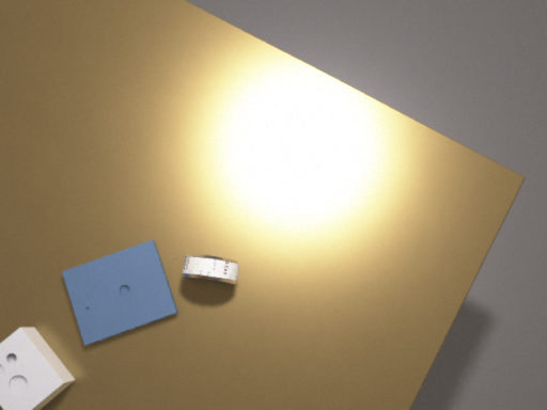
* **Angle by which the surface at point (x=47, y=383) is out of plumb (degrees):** 90
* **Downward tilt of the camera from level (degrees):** 80
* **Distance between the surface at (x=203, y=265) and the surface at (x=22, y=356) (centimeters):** 29.7
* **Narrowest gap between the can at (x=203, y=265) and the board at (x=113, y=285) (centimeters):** 3.2
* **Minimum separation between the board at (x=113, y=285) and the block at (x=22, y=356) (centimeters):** 4.6
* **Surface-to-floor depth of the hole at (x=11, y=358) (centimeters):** 1.5
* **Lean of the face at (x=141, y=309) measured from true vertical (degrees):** 90
